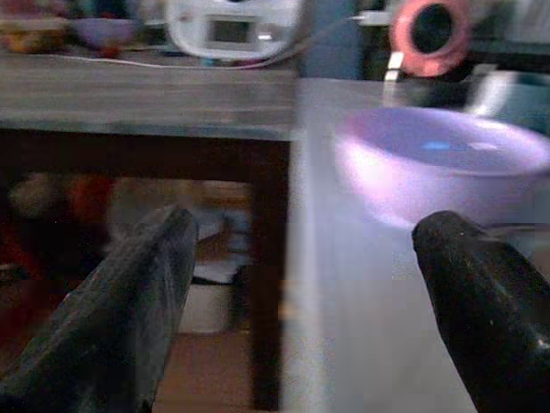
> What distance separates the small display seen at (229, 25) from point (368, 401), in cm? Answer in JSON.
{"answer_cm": 76.7}
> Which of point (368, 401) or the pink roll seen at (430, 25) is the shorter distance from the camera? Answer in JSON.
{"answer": "point (368, 401)"}
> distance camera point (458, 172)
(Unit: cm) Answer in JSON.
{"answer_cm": 19.2}
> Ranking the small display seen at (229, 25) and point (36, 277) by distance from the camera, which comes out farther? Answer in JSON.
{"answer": "point (36, 277)"}
